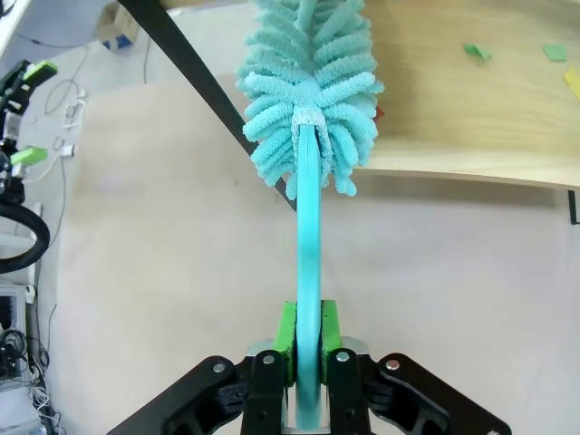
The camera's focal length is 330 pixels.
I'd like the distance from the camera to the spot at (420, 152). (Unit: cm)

Roughly 22.7 centimetres

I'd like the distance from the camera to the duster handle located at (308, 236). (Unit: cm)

Roughly 12.4 centimetres

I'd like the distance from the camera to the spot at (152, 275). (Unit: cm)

Roughly 42.3 centimetres

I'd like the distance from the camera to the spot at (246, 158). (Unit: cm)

Roughly 42.3 centimetres

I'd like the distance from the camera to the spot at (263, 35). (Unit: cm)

Roughly 12.0 centimetres

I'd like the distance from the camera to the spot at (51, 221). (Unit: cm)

Roughly 151.3 centimetres

